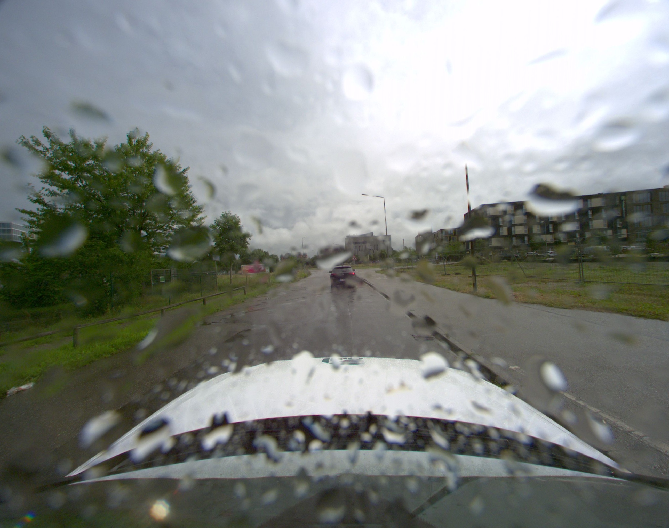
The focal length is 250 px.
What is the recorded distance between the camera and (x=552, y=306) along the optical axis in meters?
6.48

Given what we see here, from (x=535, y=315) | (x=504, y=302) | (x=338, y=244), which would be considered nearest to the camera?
(x=535, y=315)

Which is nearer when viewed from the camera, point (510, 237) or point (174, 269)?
point (174, 269)

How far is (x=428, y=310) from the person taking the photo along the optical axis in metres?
7.45

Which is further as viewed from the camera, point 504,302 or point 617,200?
point 617,200

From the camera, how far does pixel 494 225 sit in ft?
238

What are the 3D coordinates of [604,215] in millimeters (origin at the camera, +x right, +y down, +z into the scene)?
(71960, -12509, 67908)

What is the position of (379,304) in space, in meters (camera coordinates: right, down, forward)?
(1.49, 1.53, 9.36)

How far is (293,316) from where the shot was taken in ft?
26.1

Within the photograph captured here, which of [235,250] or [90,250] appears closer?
[90,250]

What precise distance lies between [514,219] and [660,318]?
267 feet

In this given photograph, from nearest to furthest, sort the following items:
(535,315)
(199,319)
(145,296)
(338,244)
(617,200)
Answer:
(535,315) → (199,319) → (145,296) → (338,244) → (617,200)

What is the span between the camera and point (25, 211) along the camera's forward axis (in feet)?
38.6

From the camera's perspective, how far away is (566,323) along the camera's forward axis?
5.11 m

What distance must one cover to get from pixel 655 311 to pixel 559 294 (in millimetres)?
2745

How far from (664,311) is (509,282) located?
7701mm

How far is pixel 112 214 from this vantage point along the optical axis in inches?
468

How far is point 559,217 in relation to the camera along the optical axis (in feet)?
229

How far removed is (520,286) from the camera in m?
10.8

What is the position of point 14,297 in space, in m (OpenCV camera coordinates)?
(-18.79, 2.02, 14.48)

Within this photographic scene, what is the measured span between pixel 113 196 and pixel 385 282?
52.5ft

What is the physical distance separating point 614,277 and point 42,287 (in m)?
31.3

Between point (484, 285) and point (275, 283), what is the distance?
18.5 m
